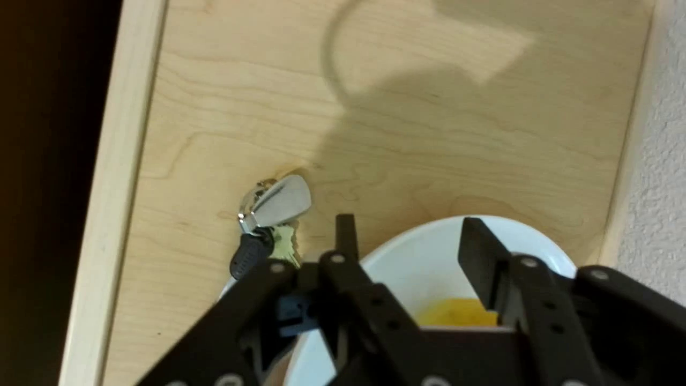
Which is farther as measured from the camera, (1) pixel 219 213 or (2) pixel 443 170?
(2) pixel 443 170

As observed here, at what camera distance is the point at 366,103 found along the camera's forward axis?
0.796ft

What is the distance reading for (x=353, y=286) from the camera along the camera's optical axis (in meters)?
0.105

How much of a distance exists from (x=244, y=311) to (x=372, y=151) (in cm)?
16.6

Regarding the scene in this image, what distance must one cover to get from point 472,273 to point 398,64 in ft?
0.476

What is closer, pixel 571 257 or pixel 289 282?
pixel 289 282

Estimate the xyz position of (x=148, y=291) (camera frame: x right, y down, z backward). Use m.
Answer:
(-0.104, 0.051, -0.209)

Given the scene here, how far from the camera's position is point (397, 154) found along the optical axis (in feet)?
0.837

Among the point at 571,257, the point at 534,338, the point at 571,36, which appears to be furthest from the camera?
the point at 571,257

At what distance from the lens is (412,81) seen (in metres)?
0.253

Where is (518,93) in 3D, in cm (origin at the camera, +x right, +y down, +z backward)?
(12.7, -7.4, -28.6)

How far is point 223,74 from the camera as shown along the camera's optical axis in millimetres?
211

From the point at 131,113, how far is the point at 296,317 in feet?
0.474

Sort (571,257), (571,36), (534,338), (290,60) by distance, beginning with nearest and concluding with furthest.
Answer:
(534,338), (290,60), (571,36), (571,257)

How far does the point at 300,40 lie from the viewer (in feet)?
0.734

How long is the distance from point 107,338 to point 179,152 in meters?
0.103

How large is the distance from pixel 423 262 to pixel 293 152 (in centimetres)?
11.2

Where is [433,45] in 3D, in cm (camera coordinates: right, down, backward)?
(5.8, -9.7, -25.5)

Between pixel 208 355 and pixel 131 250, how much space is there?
0.145 m

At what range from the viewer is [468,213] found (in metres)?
0.282

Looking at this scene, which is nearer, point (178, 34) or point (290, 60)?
point (178, 34)

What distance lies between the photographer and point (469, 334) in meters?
0.094

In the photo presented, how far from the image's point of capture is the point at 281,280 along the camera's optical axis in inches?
4.38
